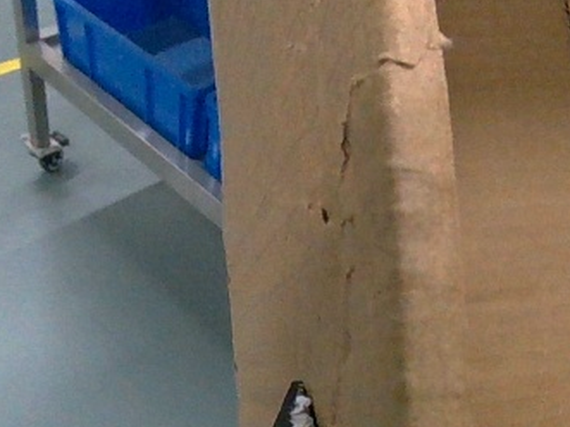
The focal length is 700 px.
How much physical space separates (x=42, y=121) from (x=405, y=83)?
175.7cm

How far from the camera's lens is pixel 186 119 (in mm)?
1275

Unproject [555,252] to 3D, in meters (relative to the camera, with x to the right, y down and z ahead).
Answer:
(0.103, 0.015, 0.267)

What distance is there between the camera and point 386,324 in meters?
0.061

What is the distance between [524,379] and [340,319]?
0.194 meters

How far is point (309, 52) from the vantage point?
86 millimetres

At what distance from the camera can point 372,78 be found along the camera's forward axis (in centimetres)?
6.4

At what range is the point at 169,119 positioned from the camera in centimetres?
132.0

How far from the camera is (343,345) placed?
0.247 feet

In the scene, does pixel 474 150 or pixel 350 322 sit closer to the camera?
pixel 350 322

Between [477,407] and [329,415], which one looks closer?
[329,415]

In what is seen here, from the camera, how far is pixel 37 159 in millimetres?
1851

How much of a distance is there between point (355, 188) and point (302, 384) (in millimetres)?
34

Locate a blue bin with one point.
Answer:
(143, 35)

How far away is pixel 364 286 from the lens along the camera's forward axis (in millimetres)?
67

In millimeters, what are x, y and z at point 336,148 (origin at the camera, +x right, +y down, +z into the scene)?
(5, -7, 74)

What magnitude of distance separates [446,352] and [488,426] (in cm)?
19.6
